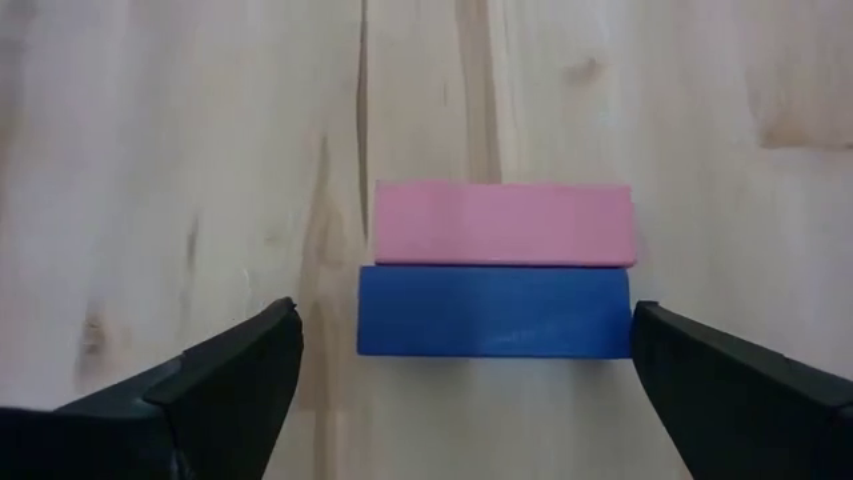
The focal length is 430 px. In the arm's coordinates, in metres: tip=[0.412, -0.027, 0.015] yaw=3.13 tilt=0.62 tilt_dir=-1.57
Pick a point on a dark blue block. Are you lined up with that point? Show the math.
Dark blue block: at (493, 311)
Going straight down, the gripper lands at: (468, 322)
Error right in the picture ≈ 0.007 m
Error up in the picture ≈ 0.002 m
Picture right, in the arm's axes = (cos(yaw), sin(yaw)) = (cos(3.13), sin(3.13)) = (-1.000, 0.012)
Picture up, in the arm's axes = (-sin(yaw), cos(yaw)) = (-0.012, -1.000)
Move = error right × picture right + error up × picture up = 0.007 × (-1.000, 0.012) + 0.002 × (-0.012, -1.000) = (-0.007, -0.002) m
Goal = tip + move = (0.412, -0.027) + (-0.007, -0.002) = (0.405, -0.029) m
Distance to move = √((-0.007)² + (-0.002)²) = 0.007 m
Lined up (within 0.02 m)? 0.007 < 0.02, so yes
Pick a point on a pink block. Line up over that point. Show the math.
Pink block: at (503, 223)
Going straight down, the gripper lands at: (468, 322)
Error right in the picture ≈ 0.011 m
Error up in the picture ≈ 0.027 m
Picture right, in the arm's axes = (cos(yaw), sin(yaw)) = (cos(3.13), sin(3.13)) = (-1.000, 0.012)
Picture up, in the arm's axes = (-sin(yaw), cos(yaw)) = (-0.012, -1.000)
Move = error right × picture right + error up × picture up = 0.011 × (-1.000, 0.012) + 0.027 × (-0.012, -1.000) = (-0.011, -0.027) m
Goal = tip + move = (0.412, -0.027) + (-0.011, -0.027) = (0.401, -0.054) m
Distance to move = √((-0.011)² + (-0.027)²) = 0.029 m
Already lined up (within 0.02 m)? 0.029 ≥ 0.02, so no
